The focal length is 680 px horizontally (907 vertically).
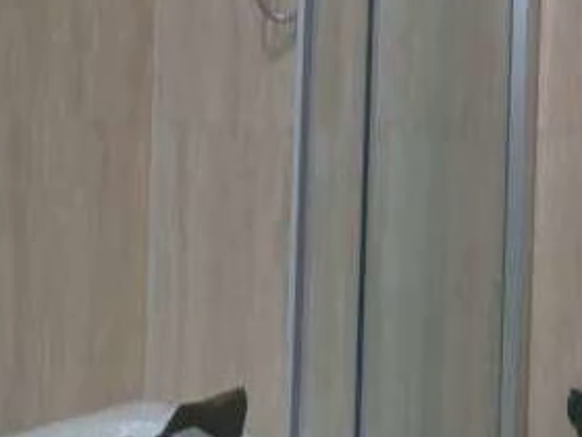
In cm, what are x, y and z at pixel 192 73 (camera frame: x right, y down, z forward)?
(-18.9, -21.3, 136.3)

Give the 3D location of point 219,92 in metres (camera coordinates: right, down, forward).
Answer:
(-0.132, -0.180, 1.320)

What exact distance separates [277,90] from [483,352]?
1.699 feet

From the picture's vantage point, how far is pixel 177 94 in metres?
1.39

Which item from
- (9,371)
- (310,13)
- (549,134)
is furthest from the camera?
(9,371)

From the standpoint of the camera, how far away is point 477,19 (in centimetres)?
98.4

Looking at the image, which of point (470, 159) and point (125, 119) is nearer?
point (470, 159)

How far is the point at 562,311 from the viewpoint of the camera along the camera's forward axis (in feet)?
2.97

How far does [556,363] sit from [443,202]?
0.782 ft

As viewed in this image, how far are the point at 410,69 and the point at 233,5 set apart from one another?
0.40 meters

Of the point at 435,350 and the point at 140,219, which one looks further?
the point at 140,219

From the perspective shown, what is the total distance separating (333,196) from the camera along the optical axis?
1130mm

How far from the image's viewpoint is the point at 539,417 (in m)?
0.93

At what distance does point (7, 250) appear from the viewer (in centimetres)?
123.4

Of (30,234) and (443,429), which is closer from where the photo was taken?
(443,429)

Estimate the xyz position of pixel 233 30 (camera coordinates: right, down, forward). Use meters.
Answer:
(-0.103, -0.266, 1.300)

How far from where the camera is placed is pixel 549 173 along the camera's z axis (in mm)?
914

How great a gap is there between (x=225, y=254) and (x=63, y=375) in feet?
1.10

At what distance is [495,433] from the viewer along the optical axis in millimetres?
940

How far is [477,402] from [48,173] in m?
0.81

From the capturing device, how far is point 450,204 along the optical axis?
100.4cm

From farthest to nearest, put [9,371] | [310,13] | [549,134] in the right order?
1. [9,371]
2. [549,134]
3. [310,13]

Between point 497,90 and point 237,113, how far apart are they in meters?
0.52
